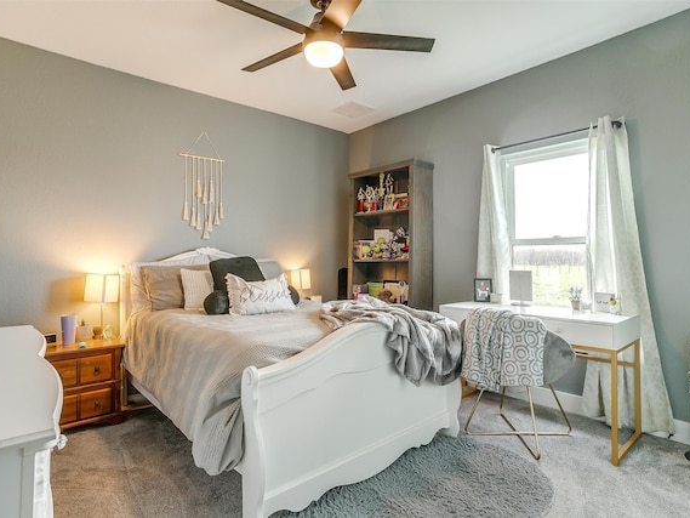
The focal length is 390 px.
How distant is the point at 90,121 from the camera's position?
10.2 ft

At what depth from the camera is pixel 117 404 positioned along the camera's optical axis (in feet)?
9.01

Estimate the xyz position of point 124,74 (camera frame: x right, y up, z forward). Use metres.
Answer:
(-1.79, 1.50, 3.26)

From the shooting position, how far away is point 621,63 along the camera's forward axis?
2.62m

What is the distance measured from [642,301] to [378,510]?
2.06 m

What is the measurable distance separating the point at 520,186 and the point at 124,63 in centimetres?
331

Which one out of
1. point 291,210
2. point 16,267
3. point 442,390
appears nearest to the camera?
point 442,390

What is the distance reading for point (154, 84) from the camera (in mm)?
3403

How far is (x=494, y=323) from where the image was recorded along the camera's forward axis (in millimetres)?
2150

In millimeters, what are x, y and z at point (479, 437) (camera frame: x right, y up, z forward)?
(834, -1102, 2416)

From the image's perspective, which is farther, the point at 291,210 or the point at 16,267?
the point at 291,210

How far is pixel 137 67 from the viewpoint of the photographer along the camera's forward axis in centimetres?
316

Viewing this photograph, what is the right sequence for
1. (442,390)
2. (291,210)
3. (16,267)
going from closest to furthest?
(442,390) < (16,267) < (291,210)

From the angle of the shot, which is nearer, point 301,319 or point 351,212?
point 301,319

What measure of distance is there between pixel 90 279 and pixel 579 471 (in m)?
3.33

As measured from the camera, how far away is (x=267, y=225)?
4.07m

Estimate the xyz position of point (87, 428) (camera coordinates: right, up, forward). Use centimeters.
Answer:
(-169, -112, 265)

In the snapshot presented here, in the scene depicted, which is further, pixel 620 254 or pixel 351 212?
pixel 351 212

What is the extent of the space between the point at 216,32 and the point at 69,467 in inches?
108

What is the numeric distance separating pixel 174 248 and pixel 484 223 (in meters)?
2.69

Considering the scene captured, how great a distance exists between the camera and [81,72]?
3081 mm

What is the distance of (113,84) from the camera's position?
321 centimetres

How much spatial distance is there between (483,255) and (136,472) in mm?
2792
